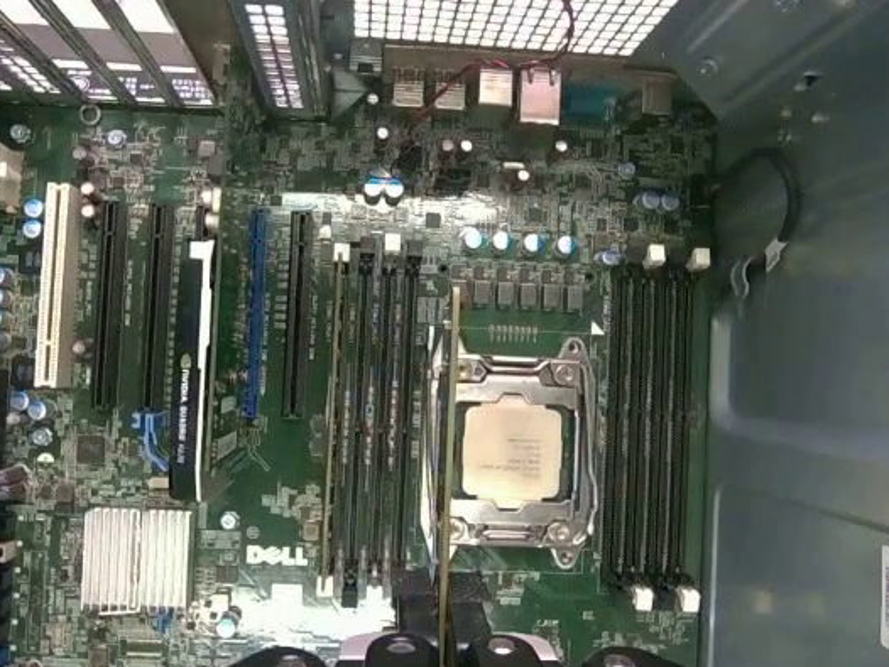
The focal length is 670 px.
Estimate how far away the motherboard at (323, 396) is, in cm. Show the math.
Actual span ≈ 30.4 cm
Endpoints: (12, 411), (704, 379)
Apparent span = √((704 − 12)² + (411 − 379)²) = 693 px
Distance from the camera = focal length × actual span ÷ apparent span = 670 × 30.4 ÷ 693 = 29.4 cm
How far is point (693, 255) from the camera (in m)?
0.289
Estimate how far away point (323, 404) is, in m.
0.295
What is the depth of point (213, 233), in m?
0.243
